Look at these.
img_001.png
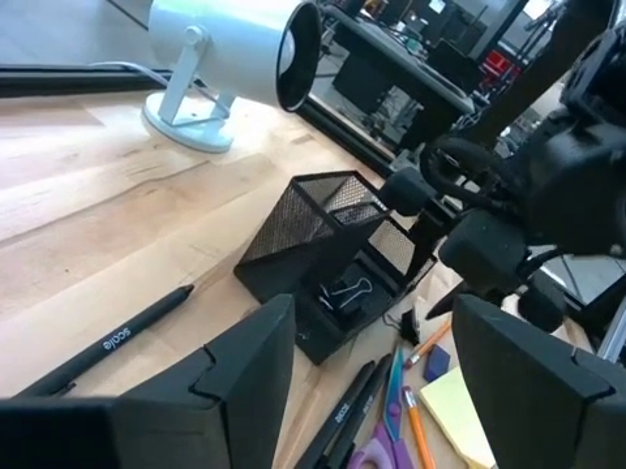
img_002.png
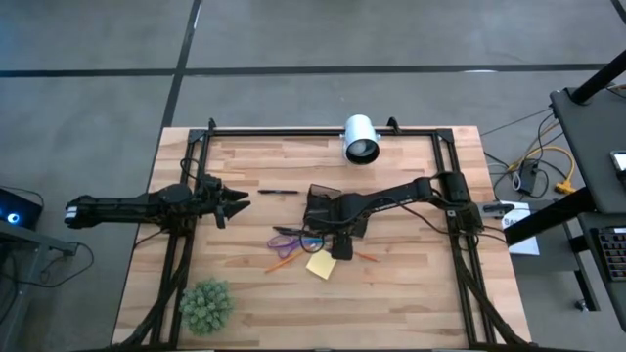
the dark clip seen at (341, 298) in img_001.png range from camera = 37.0 cm
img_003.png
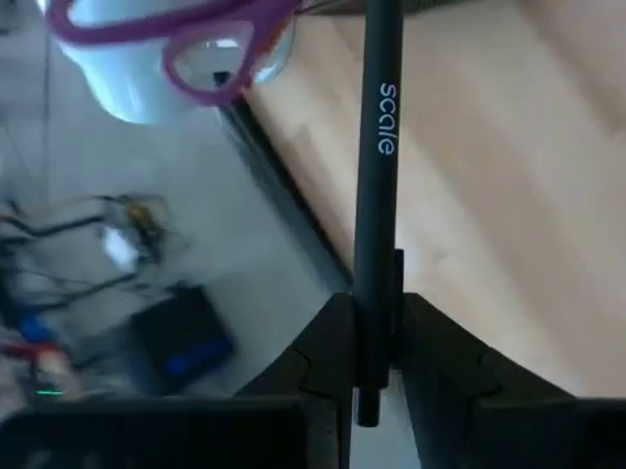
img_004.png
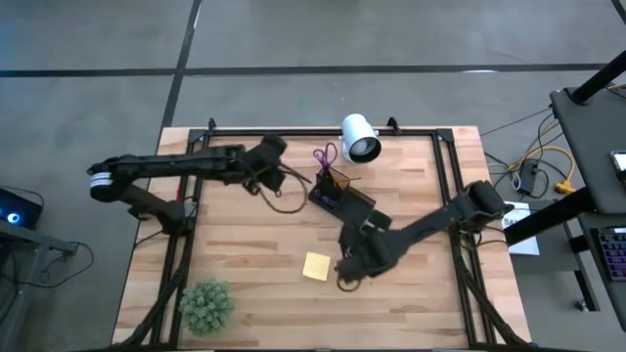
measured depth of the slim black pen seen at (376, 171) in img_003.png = 9.7 cm
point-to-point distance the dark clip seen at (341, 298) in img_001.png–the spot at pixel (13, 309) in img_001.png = 23.0 cm
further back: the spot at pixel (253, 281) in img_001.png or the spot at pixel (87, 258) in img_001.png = the spot at pixel (253, 281) in img_001.png
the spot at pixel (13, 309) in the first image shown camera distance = 23.7 cm
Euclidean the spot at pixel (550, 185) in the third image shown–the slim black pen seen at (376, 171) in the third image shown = 19.8 cm
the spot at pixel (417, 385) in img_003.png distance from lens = 8.2 cm
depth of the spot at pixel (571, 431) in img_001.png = 5.8 cm
